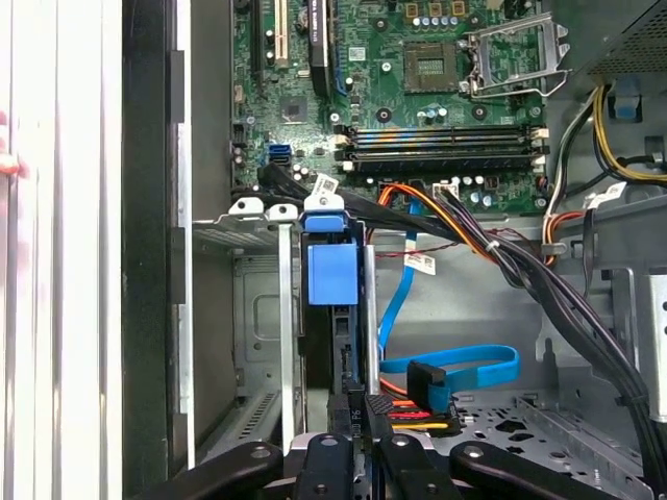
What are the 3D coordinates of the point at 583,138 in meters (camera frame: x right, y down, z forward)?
(0.201, -0.094, 0.327)

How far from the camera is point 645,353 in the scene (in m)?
0.177

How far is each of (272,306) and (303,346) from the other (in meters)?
0.155

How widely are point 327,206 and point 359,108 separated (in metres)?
0.178

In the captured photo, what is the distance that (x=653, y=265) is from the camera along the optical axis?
0.214 m

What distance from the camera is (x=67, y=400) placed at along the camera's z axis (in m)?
0.341

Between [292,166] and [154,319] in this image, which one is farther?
[292,166]

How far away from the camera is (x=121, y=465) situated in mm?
162

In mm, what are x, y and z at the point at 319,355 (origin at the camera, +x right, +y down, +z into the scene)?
(-5, 44, 184)

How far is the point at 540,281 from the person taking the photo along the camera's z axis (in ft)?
0.786

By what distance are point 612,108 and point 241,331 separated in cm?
35.2

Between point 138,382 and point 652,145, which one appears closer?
point 138,382

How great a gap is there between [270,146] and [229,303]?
12.6cm

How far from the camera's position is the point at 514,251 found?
0.862ft

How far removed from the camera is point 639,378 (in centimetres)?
20.0

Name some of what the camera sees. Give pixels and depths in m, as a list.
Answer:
- disk (334, 272): 0.181 m

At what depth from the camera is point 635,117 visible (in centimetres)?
33.2

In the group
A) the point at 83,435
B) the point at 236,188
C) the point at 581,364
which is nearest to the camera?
the point at 581,364
